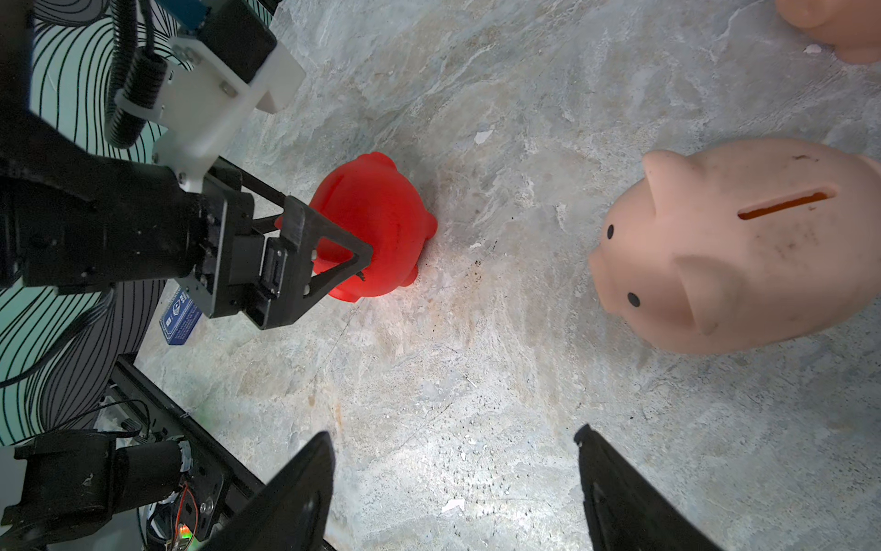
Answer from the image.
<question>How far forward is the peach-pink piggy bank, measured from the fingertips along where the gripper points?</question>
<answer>5.6 cm</answer>
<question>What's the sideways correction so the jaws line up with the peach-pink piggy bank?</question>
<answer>right by 12.3 cm</answer>
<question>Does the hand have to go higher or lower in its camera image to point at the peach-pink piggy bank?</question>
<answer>up</answer>
